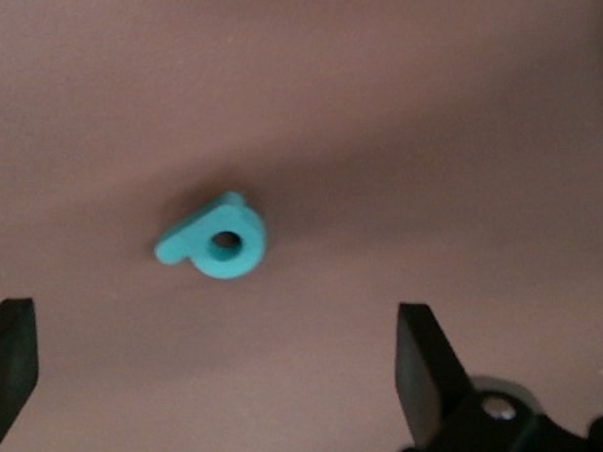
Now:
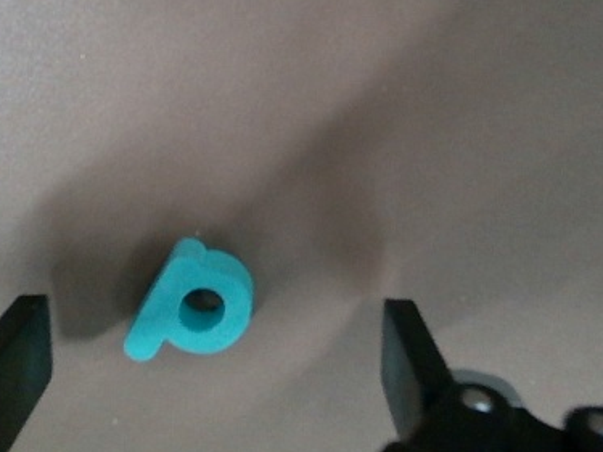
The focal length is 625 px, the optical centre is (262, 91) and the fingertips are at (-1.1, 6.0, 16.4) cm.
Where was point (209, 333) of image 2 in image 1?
[226, 263]
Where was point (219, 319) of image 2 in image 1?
[235, 255]
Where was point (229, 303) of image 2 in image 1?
[246, 245]
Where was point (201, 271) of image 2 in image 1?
[231, 220]
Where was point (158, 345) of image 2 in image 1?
[183, 265]
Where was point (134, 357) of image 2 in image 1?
[163, 271]
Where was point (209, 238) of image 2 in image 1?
[243, 196]
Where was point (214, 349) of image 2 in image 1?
[227, 276]
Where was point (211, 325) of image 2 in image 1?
[228, 258]
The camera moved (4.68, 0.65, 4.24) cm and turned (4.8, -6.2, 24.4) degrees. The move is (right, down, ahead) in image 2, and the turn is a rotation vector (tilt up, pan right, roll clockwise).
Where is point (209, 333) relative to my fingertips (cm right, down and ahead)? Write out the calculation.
Match in image 1: (226, 263)
Lens distortion: small
Corrected for the turn = (226, 263) rotated by (-4.8, 6.2, -24.4) degrees = (380, 306)
Shift in x = 380 - 209 = 171 px
Pixels from centre = 380 - 262 = 118 px
Depth = (focal length × move right - pixels from centre × move ahead) / shift = (625 × 4.68 - 118 × 4.24) / 171 = (2925 - 500.32) / 171 = 2424.68 / 171 = 14.2 cm
Right of the camera = (x - centre x) × depth / focal length = (209 - 262) × 14.2 / 625 = -1.2 cm
Down from the camera = (y - centre y) × depth / focal length = (333 - 91) × 14.2 / 625 = 5.5 cm
Offset = (right, down, depth) - fingertips = (-1.2, 5.5, 14.2) - (-1.1, 6.0, 16.4) = (-0.1, -0.5, -2.2) cm
Between the fingers? yes
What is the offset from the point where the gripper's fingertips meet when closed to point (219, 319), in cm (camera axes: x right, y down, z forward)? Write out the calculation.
Match in image 1: (235, 255)
Lens distortion: small
Corrected for the turn = (235, 255) rotated by (-4.8, 6.2, -24.4) degrees = (385, 294)
Shift in x = 385 - 219 = 166 px
Pixels from centre = 385 - 262 = 123 px
Depth = (focal length × move right - pixels from centre × move ahead) / shift = (625 × 4.68 - 123 × 4.24) / 166 = (2925 - 521.52) / 166 = 2403.48 / 166 = 14.5 cm
Right of the camera = (x - centre x) × depth / focal length = (219 - 262) × 14.5 / 625 = -1.0 cm
Down from the camera = (y - centre y) × depth / focal length = (319 - 91) × 14.5 / 625 = 5.3 cm
Offset = (right, down, depth) - fingertips = (-1.0, 5.3, 14.5) - (-1.1, 6.0, 16.4) = (0.1, -0.7, -1.9) cm
Between the fingers? yes
